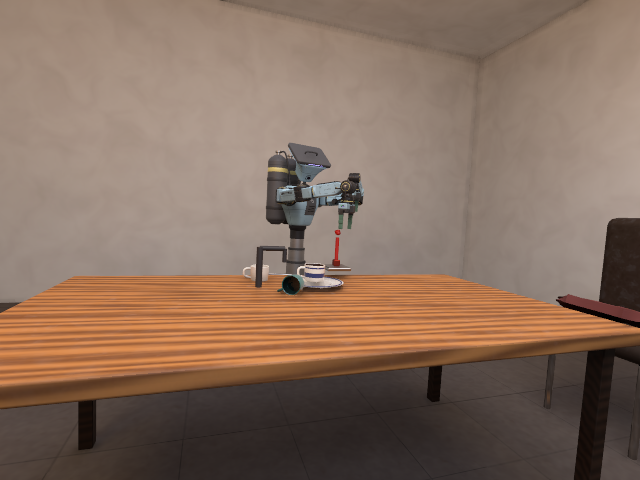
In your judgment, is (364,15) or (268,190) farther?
(364,15)

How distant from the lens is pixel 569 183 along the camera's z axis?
3.78m

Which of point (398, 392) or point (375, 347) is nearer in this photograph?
point (375, 347)

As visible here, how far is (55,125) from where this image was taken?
3.61 meters

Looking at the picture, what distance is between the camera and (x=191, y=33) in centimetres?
391.9

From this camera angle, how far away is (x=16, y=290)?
3.62 meters

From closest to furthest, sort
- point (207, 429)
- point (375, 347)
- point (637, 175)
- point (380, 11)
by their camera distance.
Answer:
point (375, 347) → point (207, 429) → point (637, 175) → point (380, 11)

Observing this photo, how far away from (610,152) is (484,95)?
6.752ft

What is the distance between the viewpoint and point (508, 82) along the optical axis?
4.60 metres

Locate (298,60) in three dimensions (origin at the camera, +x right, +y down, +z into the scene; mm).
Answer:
(-265, -2216, 4306)

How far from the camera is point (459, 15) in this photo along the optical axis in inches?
158.68

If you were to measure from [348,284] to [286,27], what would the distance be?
382.9 centimetres

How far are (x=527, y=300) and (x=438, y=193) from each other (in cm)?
378.3

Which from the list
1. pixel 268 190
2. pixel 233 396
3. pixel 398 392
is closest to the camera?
pixel 233 396

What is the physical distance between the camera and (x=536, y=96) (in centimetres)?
419.4

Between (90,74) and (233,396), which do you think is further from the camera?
(90,74)

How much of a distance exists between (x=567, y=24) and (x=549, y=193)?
1855mm

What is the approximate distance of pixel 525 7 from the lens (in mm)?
3819

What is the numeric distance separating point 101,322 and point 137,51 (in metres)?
3.87

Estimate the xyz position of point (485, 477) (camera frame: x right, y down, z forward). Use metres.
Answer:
(0.702, 1.007, 1.479)

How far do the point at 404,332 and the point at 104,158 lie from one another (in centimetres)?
394.3

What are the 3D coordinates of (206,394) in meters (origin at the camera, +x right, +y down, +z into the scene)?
(-0.659, 0.897, 2.025)

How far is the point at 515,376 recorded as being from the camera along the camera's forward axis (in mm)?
2480
